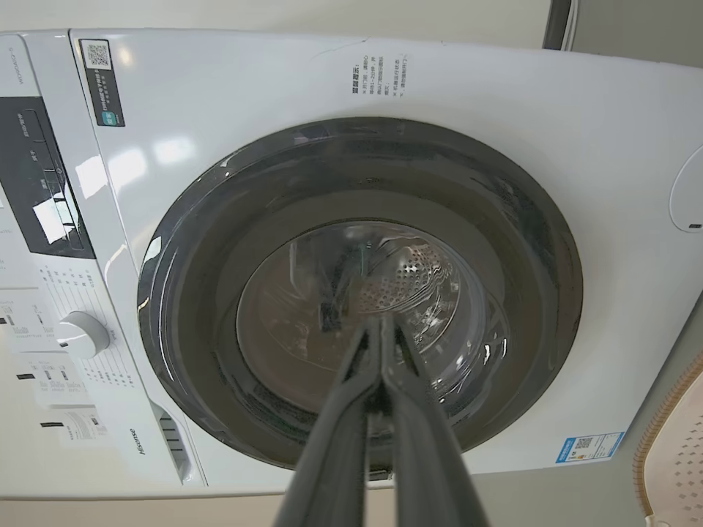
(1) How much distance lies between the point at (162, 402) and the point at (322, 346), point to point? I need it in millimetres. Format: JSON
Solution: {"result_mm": 224}
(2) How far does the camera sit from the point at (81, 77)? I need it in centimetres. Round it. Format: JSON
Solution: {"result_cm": 30}
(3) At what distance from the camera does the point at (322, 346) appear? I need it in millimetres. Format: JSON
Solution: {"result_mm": 488}
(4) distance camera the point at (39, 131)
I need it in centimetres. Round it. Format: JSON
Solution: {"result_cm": 33}
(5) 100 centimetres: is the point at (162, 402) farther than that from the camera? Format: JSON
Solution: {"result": false}
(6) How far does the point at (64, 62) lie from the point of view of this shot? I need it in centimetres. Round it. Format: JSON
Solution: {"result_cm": 30}
